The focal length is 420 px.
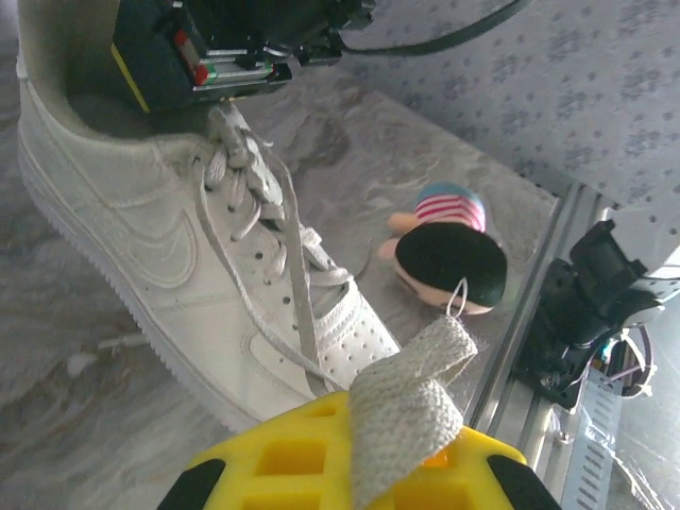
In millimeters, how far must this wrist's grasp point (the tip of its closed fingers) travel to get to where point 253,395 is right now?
116

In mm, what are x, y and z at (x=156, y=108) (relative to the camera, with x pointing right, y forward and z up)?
(-88, 194, 69)

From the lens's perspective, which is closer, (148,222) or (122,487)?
(148,222)

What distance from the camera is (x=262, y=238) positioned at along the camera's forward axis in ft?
0.639

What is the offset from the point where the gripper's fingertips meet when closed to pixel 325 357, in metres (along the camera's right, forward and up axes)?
(-0.011, 0.112, -0.015)

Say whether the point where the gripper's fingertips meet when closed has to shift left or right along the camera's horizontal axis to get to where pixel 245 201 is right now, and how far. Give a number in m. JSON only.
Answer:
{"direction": "left", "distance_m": 0.047}

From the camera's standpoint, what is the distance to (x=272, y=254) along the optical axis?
7.72 inches

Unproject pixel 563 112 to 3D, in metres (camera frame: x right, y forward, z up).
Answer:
(0.338, 0.640, 0.222)

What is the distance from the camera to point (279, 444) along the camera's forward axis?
0.071 m

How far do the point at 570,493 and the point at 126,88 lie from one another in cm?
45.6

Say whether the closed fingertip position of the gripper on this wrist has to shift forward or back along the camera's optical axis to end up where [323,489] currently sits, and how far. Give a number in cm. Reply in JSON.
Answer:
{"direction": "back", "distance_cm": 3.6}

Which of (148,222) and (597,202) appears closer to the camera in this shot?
(148,222)

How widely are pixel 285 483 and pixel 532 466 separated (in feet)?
1.292

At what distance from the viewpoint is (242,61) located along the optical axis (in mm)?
167

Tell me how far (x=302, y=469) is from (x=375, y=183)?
1.660 ft

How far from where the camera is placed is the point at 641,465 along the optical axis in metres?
0.401

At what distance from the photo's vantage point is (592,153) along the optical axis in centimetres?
65.2

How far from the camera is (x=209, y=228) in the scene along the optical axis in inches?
7.05

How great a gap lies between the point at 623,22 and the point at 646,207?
1.156 feet

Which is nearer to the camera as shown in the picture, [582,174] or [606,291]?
[606,291]

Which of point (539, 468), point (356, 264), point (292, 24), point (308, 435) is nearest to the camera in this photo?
point (308, 435)

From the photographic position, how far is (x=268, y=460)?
0.069 meters

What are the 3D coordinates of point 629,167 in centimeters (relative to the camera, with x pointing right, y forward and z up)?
(43.8, 63.5, 13.6)

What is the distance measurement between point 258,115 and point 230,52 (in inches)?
17.53

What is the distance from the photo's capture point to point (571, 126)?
2.121ft

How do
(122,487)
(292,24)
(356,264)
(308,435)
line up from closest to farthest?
(308,435) < (292,24) < (122,487) < (356,264)

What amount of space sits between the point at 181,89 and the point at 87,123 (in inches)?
2.18
